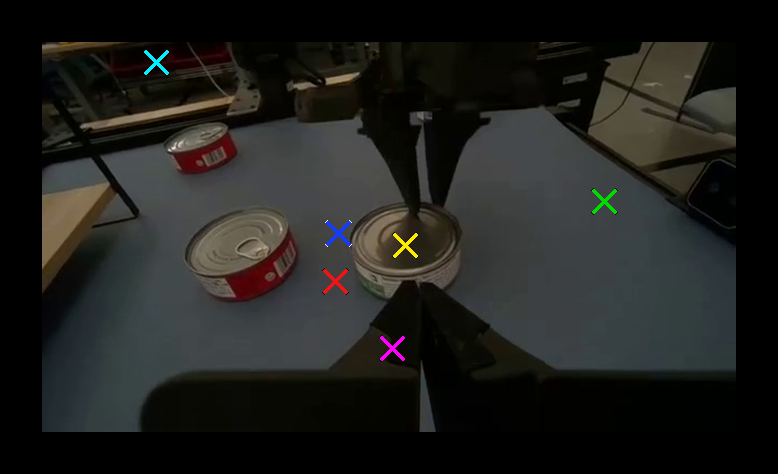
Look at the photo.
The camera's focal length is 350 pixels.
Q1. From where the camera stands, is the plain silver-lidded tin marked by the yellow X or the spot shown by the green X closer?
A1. The plain silver-lidded tin marked by the yellow X.

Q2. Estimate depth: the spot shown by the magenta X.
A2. 2.6 in.

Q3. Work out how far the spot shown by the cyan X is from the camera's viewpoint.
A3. 115.7 in.

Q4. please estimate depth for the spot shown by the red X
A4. 11.4 in.

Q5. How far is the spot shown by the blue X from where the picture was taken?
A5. 13.2 in.

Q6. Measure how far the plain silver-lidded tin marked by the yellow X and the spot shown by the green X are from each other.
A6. 8.0 in.

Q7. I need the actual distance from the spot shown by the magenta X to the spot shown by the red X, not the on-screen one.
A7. 9.0 in.

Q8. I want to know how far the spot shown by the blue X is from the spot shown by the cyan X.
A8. 140.7 in.

